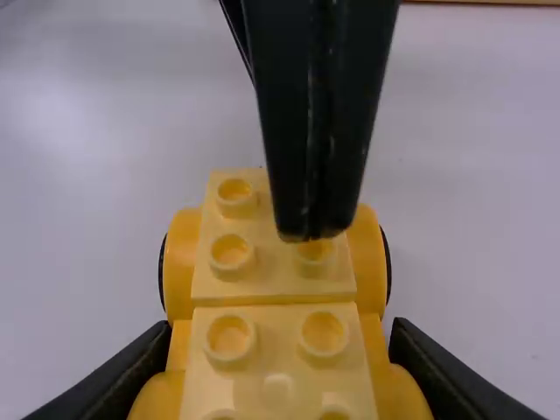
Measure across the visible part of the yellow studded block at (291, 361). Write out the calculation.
Real size: about 3.2 cm
Edge pixels: (187, 361), (367, 361)
Size in the image = 367 - 187 = 180 px
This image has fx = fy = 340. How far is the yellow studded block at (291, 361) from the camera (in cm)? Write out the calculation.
Distance from the camera = focal length * real size / size in the image = 340 * 3.2 / 180 = 6.0 cm
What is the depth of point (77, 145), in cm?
16.5
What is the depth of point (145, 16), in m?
0.281
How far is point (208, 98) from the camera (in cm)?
19.4
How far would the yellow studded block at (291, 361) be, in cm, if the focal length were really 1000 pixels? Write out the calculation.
Distance from the camera = focal length * real size / size in the image = 1000 * 3.2 / 180 = 17.8 cm
